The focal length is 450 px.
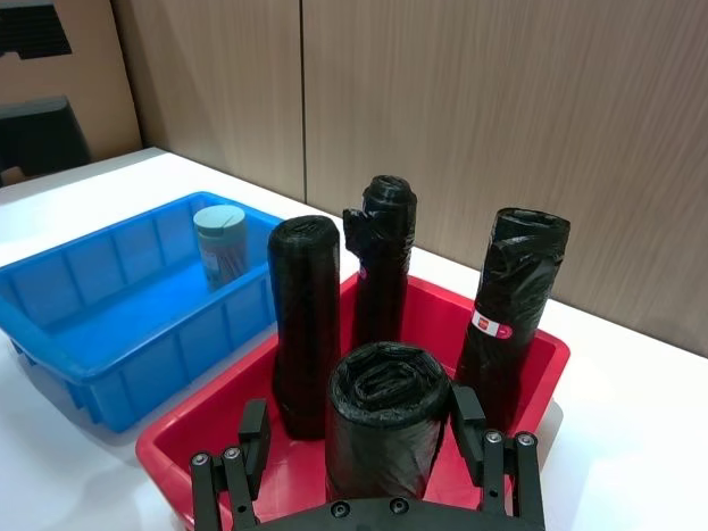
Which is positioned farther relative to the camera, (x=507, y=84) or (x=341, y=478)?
(x=507, y=84)

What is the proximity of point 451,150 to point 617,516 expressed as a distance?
35.5 centimetres

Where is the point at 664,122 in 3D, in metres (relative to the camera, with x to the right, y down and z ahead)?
(0.252, -0.116, 0.362)

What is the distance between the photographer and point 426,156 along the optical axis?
507 millimetres

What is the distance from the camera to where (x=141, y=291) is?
1.501ft

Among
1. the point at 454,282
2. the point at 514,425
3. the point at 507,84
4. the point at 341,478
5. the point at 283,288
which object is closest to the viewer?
the point at 341,478

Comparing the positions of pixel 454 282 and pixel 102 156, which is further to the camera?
pixel 102 156

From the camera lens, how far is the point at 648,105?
14.32 inches

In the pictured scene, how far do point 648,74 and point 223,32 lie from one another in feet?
1.678

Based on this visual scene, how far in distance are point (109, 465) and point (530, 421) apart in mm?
279

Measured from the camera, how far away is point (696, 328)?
41.5 cm

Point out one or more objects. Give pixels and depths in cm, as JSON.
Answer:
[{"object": "black roll", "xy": [386, 415], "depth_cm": 15.1}, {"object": "blue box", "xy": [80, 301], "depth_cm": 42.4}]

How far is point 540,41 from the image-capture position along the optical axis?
39.1 centimetres

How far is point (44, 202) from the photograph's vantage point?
635 millimetres

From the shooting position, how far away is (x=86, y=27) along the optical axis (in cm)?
68.4

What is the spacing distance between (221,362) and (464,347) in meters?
0.205

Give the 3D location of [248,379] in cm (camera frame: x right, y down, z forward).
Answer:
(-7.0, 7.5, 29.4)

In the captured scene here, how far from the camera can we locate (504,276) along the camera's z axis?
10.93 inches
